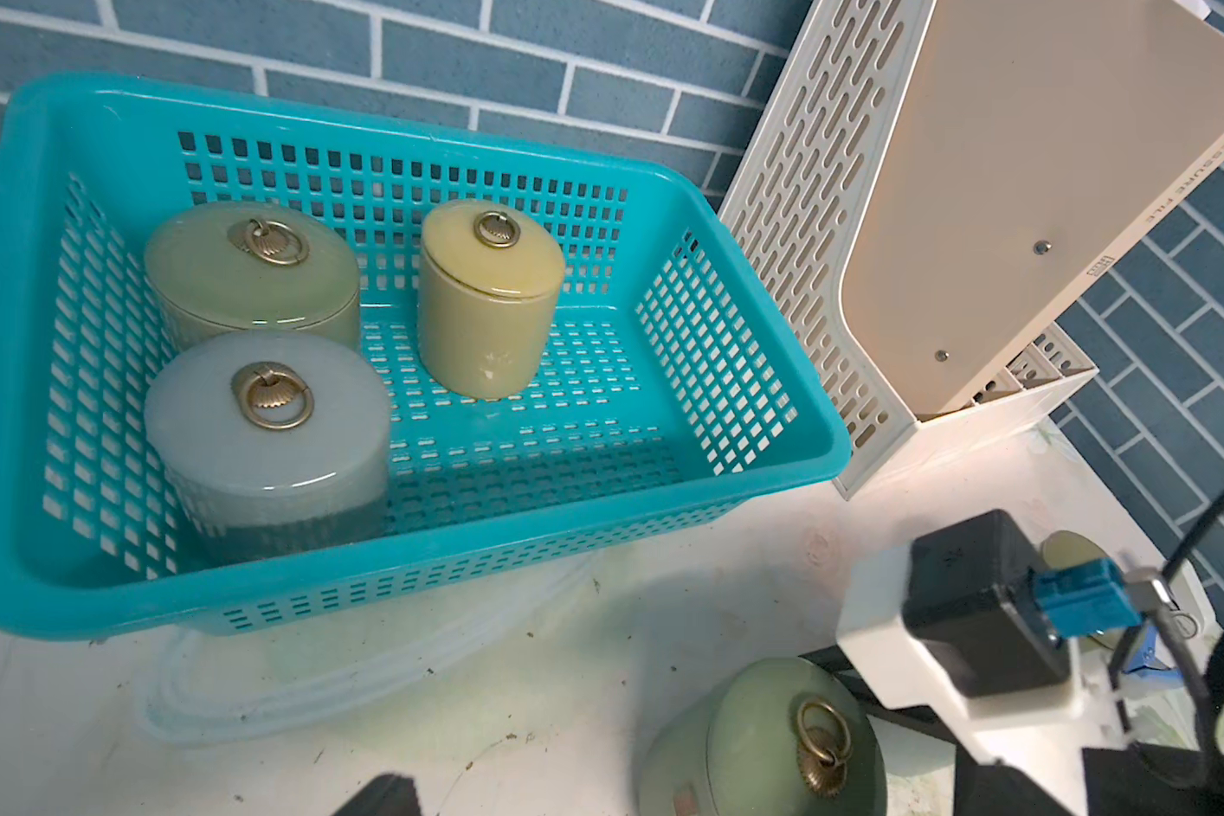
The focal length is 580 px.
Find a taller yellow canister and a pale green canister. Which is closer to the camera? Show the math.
Taller yellow canister: at (489, 298), depth ~ 31.8 cm
Pale green canister: at (254, 271), depth ~ 25.5 cm
Comparison: 25.5 < 31.8
Closer: pale green canister
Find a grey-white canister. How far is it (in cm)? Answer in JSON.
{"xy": [268, 433], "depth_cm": 21.8}
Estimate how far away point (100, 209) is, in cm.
27.1
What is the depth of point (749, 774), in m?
0.214
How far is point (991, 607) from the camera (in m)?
0.133
